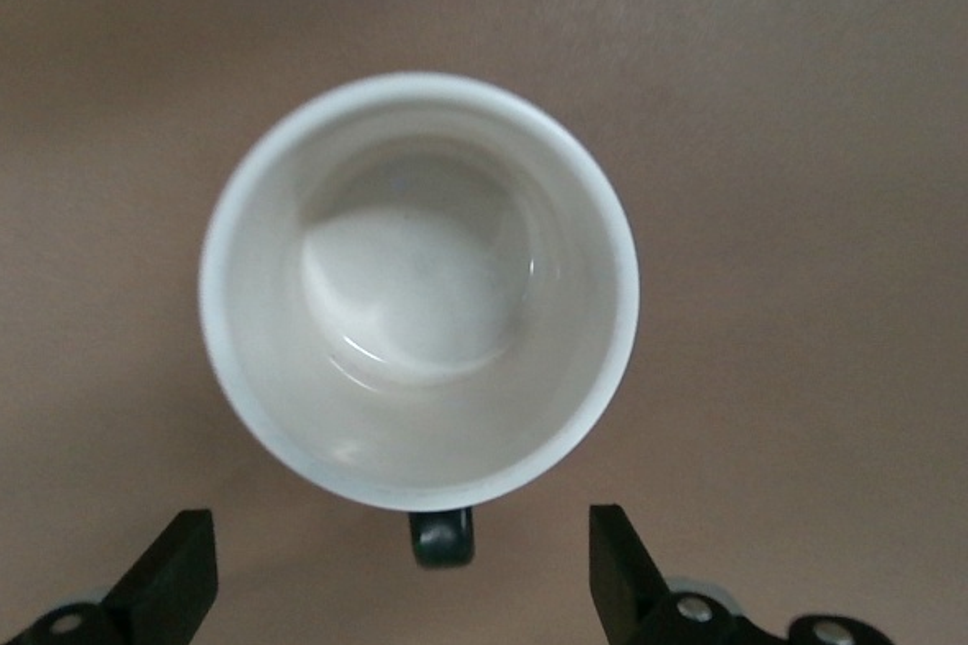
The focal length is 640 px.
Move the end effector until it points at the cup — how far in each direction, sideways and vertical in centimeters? 0.2 to the right, 5.4 up
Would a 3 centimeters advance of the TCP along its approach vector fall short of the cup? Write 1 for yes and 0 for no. 1
